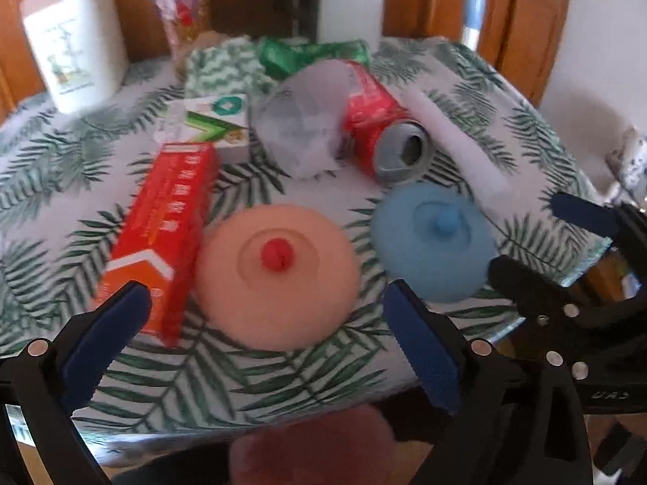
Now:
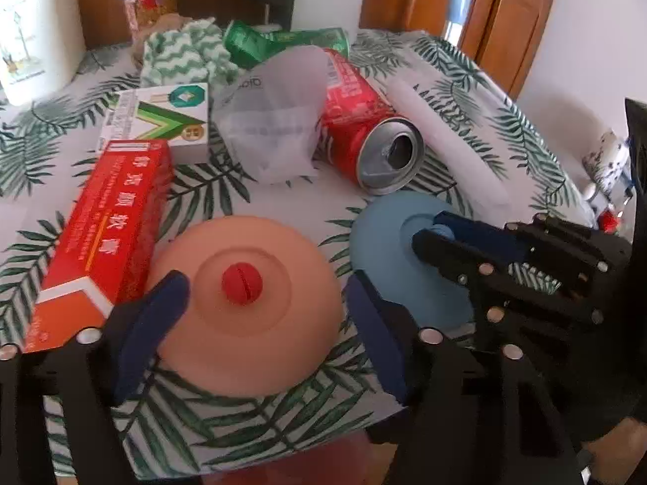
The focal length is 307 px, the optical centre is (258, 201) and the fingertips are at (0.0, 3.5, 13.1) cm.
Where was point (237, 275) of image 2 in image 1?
[273, 249]
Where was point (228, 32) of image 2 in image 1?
[262, 48]
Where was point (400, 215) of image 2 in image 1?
[414, 203]
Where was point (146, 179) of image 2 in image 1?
[198, 174]
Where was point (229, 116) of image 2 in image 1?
[265, 122]
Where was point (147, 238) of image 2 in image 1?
[199, 222]
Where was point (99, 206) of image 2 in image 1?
[158, 195]
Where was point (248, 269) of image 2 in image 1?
[282, 245]
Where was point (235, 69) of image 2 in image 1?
[269, 81]
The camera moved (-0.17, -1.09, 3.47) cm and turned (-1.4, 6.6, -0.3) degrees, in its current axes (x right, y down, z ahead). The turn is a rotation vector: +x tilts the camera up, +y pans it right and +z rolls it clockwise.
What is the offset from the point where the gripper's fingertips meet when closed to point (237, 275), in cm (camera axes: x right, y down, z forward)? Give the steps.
Same point in image 1: (273, 249)
Lens distortion: small
Without the rotation = (273, 249) rotated by (1.4, -6.6, 0.3) degrees = (237, 241)
Disparity in y = 241 - 275 = -34 px
Pixels from centre = 241 - 201 = 40 px
Depth = (focal length · move down - pixels from centre · move ahead) / disparity = (307 · (-1.09) - 40 · 3.47) / (-34) = (-334.63 - 138.8) / (-34) = -473.43 / (-34) = 13.9 cm
Right of the camera = (x - centre x) · depth / focal length = (237 - 258) · 13.9 / 307 = -1.0 cm
Down from the camera = (y - centre y) · depth / focal length = (275 - 201) · 13.9 / 307 = 3.4 cm
Offset = (right, down, depth) - fingertips = (-1.0, 3.4, 13.9) - (0.0, 3.5, 13.1) = (-1.0, -0.1, 0.8) cm
Between the fingers? maybe
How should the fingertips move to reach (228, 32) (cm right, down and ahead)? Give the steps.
Same point in image 1: (262, 48)
Lens distortion: too large to triangulate
Depth by eye ≈ 28.1 cm
Right of the camera ≈ -3.1 cm
Down from the camera ≈ -17.5 cm
Offset = (right, down, depth) - fingertips = (-3.1, -17.5, 28.1) - (0.0, 3.5, 13.1) = (-3.1, -21.0, 15.0) cm
Between the fingers? no
